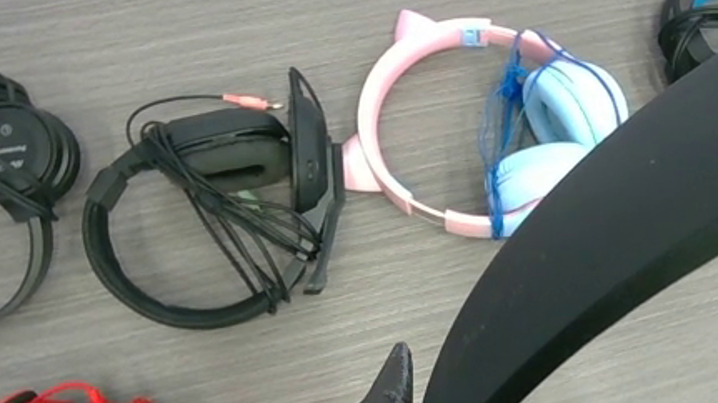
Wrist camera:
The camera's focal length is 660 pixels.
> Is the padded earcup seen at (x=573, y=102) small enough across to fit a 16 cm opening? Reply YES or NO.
YES
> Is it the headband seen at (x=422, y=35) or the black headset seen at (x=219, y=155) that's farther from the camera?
headband
